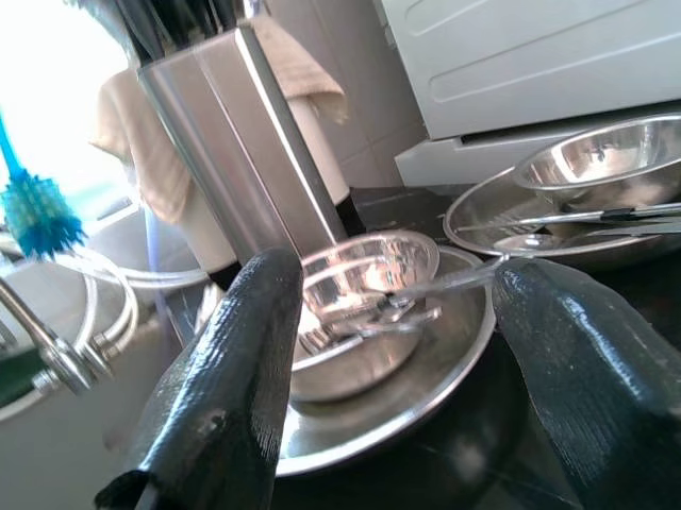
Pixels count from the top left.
please estimate depth for the tall steel canister seen at (x=239, y=139)
(in meters) Answer in JSON.
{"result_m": 0.369}
how much further back is the spot at (x=217, y=21) compared to the spot at (x=273, y=422)
(in meters) Answer in JSON.
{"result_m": 0.312}
Can you tell how far the spot at (x=417, y=370) is from the camera (meters)? Answer in JSON.
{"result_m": 0.204}
Of the spot at (x=668, y=149) and the spot at (x=667, y=253), which has the smaller depth? Answer in JSON.
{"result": "spot at (x=667, y=253)"}
What distance separates the spot at (x=202, y=132) from the tall steel canister seen at (x=239, y=139) (meters)? Answer in JSON.
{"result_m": 0.032}
What is the depth value of the spot at (x=202, y=132) (meters)? Answer in JSON.
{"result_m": 0.365}
Say the depth of the spot at (x=560, y=306). (in meters) Answer in JSON.
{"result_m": 0.073}
Distance between the spot at (x=217, y=21) and the spot at (x=667, y=253) please
(in meters) Answer in JSON.
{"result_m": 0.382}
